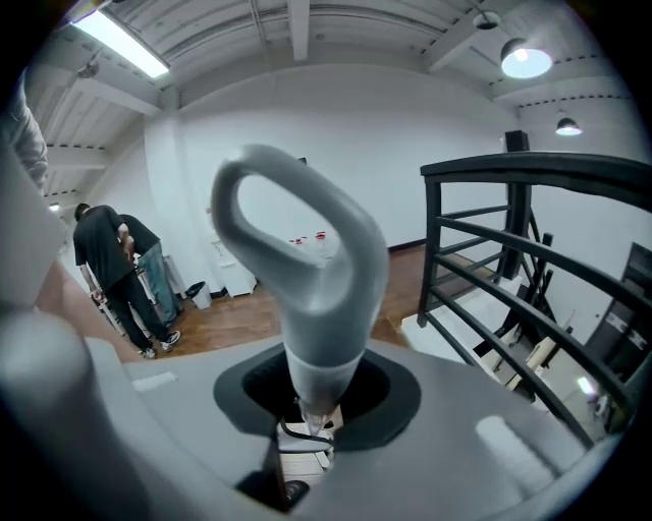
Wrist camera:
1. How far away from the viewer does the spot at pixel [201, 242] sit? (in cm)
Approximately 164.8 cm.
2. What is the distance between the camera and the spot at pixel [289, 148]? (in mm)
Approximately 1571 mm.
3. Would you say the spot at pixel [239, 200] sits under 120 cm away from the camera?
No.
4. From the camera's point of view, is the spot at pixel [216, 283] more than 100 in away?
No.
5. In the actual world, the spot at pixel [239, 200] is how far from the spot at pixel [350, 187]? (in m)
Approximately 1.384 m.
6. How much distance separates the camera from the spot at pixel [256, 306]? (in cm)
Approximately 157.6 cm.
